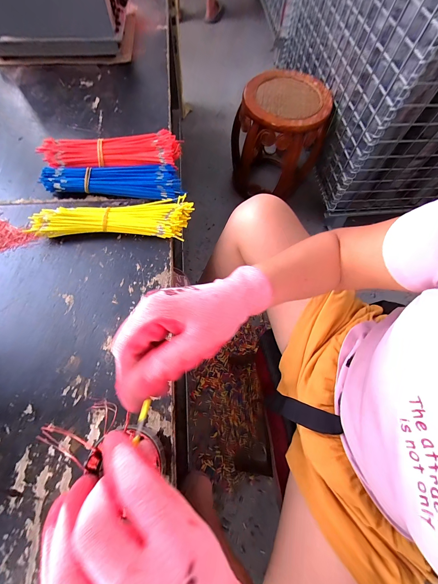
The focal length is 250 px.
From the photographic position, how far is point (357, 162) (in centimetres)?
79.2

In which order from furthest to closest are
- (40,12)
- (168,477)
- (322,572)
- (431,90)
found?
(431,90) > (40,12) > (322,572) > (168,477)

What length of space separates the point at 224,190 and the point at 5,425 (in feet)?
3.708

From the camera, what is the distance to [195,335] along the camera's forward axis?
18.3 centimetres

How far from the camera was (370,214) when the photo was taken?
103.8 centimetres

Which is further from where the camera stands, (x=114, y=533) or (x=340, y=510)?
(x=340, y=510)

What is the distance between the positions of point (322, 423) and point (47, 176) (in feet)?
2.001

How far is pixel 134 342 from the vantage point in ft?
0.573

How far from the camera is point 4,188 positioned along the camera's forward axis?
46.0cm

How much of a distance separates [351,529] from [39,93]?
998 millimetres

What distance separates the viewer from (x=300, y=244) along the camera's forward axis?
1.042 feet

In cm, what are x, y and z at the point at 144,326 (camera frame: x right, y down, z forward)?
(-5.4, 2.5, 17.7)

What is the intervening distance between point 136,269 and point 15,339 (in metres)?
0.204

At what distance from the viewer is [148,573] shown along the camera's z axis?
0.392ft

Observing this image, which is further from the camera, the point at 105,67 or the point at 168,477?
the point at 105,67

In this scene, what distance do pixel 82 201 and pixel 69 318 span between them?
0.739 ft

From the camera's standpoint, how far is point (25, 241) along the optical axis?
0.419 metres

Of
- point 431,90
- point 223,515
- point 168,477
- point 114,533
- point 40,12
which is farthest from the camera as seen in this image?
point 223,515

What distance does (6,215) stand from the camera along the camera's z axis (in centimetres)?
43.5

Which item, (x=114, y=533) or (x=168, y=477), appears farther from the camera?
(x=168, y=477)

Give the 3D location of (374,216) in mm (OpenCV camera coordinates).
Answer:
(655, -317, 1065)

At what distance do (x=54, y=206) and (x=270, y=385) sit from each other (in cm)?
55.3

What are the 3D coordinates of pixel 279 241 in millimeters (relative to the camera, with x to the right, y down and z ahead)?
(108, -89, 446)
